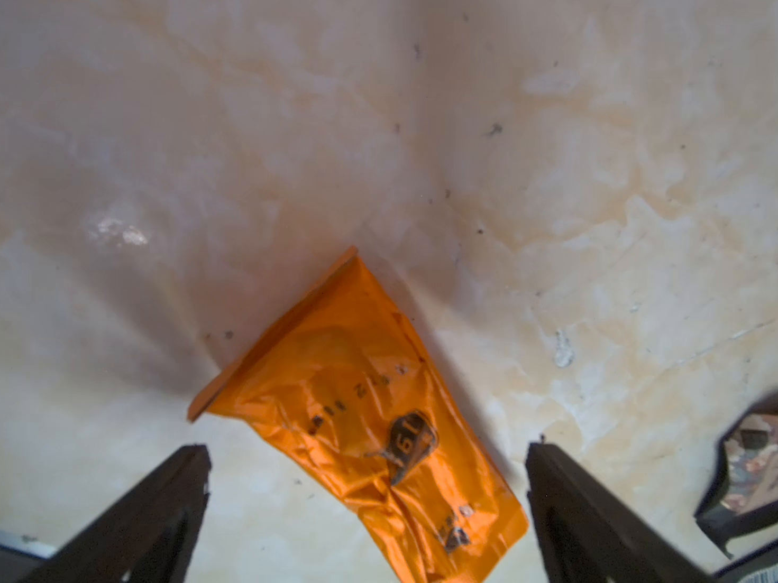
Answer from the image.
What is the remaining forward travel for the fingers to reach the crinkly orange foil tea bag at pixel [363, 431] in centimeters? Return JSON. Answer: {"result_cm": 1.0}
